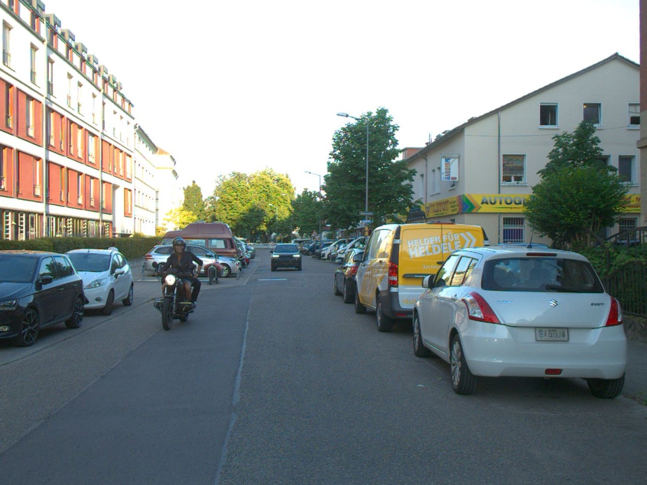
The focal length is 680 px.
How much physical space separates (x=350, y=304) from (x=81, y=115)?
1697 inches

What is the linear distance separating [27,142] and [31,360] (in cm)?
3580

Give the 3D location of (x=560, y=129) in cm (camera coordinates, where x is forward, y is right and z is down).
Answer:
(4020, 1387, -630)

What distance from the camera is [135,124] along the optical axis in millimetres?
73206

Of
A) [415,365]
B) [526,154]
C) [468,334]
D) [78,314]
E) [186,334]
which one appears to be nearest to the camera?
[468,334]

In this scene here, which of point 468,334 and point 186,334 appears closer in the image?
point 468,334

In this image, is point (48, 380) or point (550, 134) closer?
point (48, 380)

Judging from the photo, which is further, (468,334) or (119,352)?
(119,352)

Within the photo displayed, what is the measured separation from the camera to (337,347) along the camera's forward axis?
10.0 m

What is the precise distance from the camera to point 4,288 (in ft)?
35.1

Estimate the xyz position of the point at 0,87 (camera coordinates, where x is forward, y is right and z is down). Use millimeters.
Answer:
(37693, -18148, -8274)

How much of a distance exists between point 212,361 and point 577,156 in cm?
3151

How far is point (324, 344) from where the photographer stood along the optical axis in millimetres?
10377

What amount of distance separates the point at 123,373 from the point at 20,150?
36.8 metres

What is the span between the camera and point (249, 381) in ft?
24.6

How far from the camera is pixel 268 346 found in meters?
10.2

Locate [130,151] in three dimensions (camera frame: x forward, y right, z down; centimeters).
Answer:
(7213, -2056, -922)

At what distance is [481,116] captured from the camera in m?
39.6

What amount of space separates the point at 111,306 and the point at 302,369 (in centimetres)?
892

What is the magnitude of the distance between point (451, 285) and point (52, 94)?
45.2 m

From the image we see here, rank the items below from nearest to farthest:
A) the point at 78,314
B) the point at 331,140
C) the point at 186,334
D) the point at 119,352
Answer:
the point at 119,352
the point at 186,334
the point at 78,314
the point at 331,140

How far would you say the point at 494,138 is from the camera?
3986 centimetres

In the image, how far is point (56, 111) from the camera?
156ft
